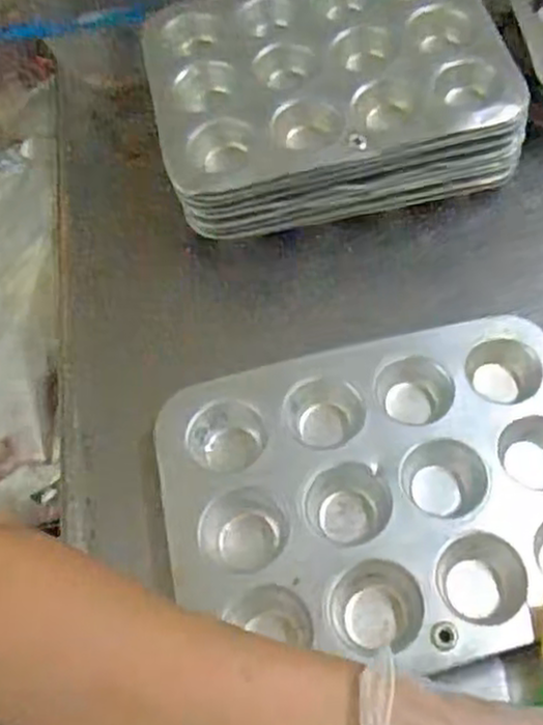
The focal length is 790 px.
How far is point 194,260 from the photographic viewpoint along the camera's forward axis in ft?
3.910

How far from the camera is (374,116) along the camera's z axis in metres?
0.526

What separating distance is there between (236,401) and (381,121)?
8.46 inches

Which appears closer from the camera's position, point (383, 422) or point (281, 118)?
point (383, 422)

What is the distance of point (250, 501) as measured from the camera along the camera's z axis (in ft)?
1.484

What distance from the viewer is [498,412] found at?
17.85 inches

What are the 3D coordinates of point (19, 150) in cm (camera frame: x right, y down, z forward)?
(-37.3, -32.0, 121.8)

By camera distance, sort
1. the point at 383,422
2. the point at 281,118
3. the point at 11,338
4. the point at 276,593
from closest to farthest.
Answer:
1. the point at 276,593
2. the point at 383,422
3. the point at 281,118
4. the point at 11,338

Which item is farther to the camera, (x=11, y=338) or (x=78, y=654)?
(x=11, y=338)

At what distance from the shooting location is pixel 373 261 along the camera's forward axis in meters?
1.182

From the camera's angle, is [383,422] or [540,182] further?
[540,182]

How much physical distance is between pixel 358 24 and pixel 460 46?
7.8 cm

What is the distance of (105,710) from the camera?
11.62 inches

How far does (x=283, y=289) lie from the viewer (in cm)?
117.8

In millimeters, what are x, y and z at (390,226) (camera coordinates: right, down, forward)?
(183, -209, 1182)

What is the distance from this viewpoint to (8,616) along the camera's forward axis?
299 millimetres

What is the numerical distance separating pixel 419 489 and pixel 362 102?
25.9 centimetres

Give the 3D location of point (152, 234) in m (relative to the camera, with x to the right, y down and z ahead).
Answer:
(-0.168, -0.188, 1.163)

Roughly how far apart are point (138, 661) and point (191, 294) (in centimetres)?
94.7

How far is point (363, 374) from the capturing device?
0.471 meters

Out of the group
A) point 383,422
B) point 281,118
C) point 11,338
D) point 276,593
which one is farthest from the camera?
point 11,338

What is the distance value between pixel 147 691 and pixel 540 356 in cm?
30.0

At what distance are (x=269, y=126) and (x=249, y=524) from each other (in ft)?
0.820
